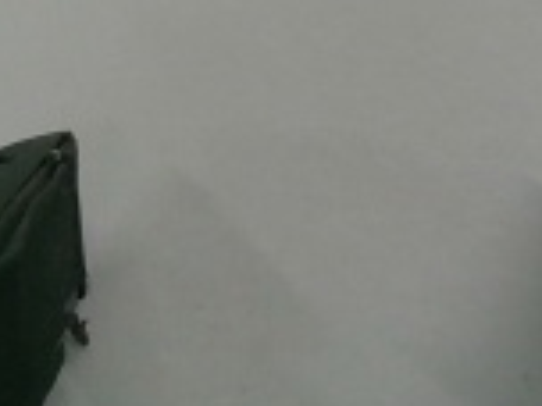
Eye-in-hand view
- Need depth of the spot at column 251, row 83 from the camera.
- About 4.9 inches.
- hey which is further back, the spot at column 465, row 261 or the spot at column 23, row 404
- The spot at column 465, row 261.
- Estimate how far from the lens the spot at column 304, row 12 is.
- About 5.1 inches.
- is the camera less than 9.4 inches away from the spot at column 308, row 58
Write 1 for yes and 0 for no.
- 1
